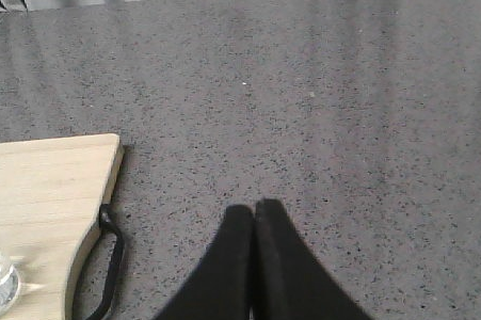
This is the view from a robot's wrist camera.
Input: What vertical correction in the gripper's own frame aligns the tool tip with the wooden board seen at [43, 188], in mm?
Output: down: 133
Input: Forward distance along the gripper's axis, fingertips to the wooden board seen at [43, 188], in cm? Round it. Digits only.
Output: 26
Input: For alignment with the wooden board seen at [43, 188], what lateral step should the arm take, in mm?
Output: left: 160
